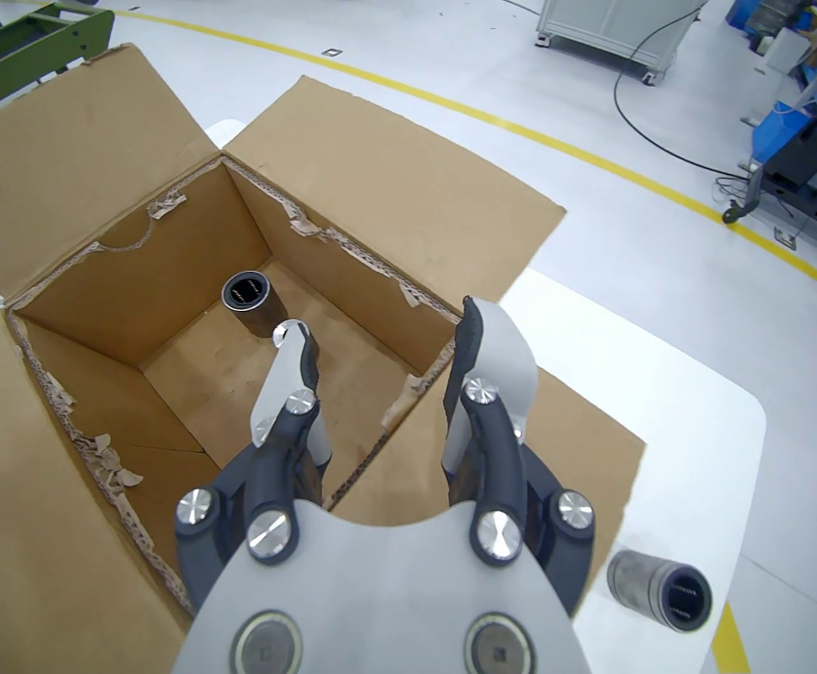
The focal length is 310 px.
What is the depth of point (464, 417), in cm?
8.3
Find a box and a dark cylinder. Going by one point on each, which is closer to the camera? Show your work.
Box: at (131, 382), depth ≈ 30.8 cm
Dark cylinder: at (247, 293), depth ≈ 34.3 cm
Comparison: 30.8 < 34.3
Closer to the camera: box
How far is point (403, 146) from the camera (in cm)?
26.0
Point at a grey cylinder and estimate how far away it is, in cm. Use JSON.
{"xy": [665, 590], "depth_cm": 20.9}
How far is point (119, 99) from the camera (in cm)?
24.4
